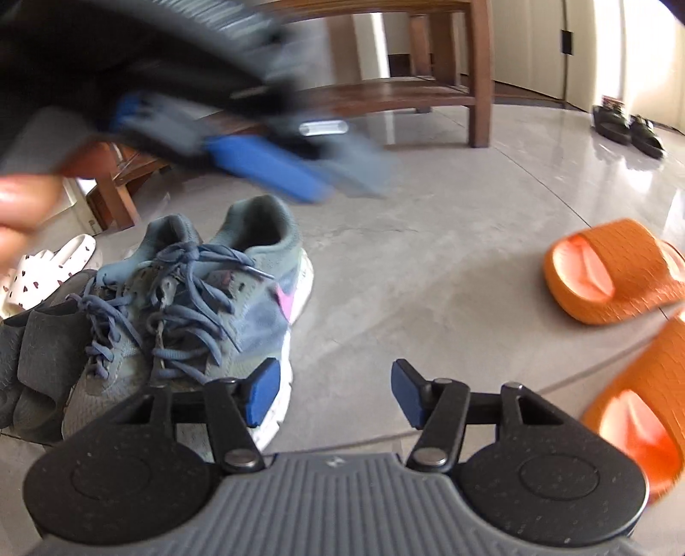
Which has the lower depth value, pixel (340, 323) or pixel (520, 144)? Pixel (340, 323)
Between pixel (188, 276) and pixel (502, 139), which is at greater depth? Pixel (502, 139)
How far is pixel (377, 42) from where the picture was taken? 0.57 meters
